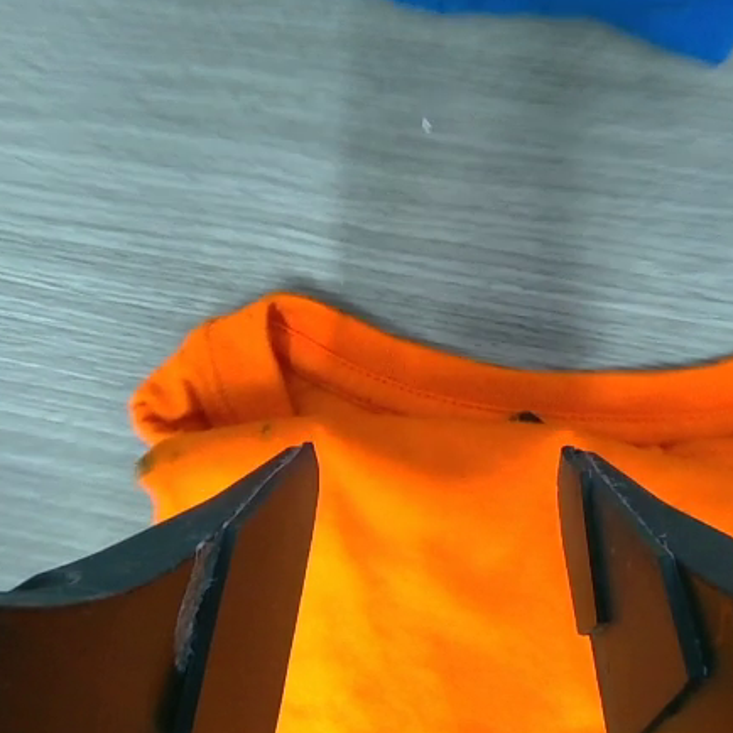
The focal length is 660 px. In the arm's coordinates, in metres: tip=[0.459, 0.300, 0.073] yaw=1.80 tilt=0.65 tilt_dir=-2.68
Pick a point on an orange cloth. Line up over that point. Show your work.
Orange cloth: pixel (441, 669)
Where the gripper would land: (450, 439)
Gap right in the image ≈ -0.002 m
Gap up in the image ≈ -0.065 m
Image right, in the arm's axes = (cos(yaw), sin(yaw)) = (cos(1.80), sin(1.80)) = (-0.227, 0.974)
Image up, in the arm's axes = (-sin(yaw), cos(yaw)) = (-0.974, -0.227)
Move = gap right × image right + gap up × image up = -0.002 × (-0.227, 0.974) + (-0.065) × (-0.974, -0.227) = (0.064, 0.013) m
Target = tip + move = (0.459, 0.300) + (0.064, 0.013) = (0.523, 0.313) m
Length of the move = √(0.064² + 0.013²) = 0.065 m
Lined up to begin with (within 0.02 m)? 0.065 ≥ 0.02, so no
